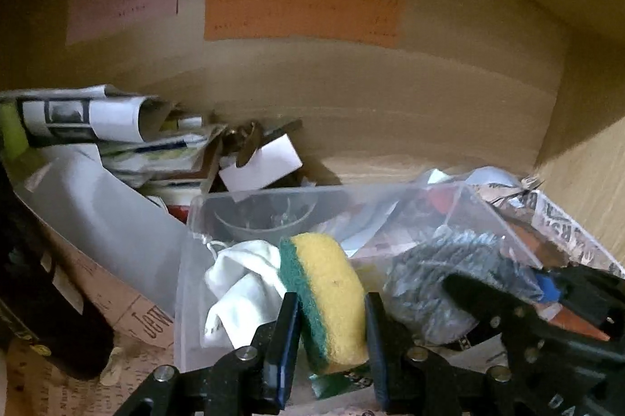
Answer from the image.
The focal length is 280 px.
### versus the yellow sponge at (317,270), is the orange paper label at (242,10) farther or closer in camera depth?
Farther.

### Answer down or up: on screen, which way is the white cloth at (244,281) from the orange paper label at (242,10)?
Down.

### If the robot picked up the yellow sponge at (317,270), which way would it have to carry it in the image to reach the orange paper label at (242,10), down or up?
Up.

